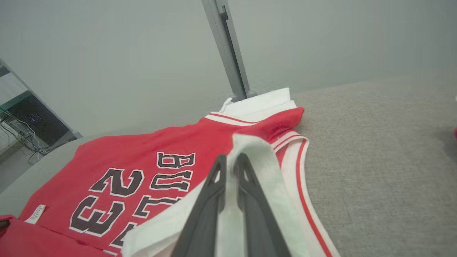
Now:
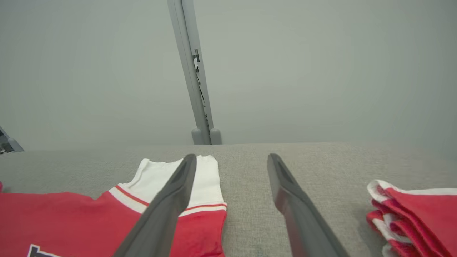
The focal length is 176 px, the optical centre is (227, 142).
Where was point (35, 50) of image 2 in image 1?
[75, 42]
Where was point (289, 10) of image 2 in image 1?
out of view
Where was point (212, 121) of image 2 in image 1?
[247, 83]
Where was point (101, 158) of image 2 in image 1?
[156, 125]
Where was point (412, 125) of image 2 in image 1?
out of view
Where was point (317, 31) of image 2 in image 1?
out of view
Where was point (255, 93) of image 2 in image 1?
[293, 42]
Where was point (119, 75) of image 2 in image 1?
[152, 52]
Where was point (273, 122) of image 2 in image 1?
[315, 73]
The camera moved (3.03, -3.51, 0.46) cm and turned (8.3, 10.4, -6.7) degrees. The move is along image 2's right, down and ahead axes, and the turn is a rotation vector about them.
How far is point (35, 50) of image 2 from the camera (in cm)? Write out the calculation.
In image 1: (75, 42)
Lens distortion: too large to triangulate
Depth by eye ~ 58.2 cm
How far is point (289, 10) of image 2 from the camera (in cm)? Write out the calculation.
In image 1: out of view, so can't triangulate
Depth by eye ~ 43.4 cm
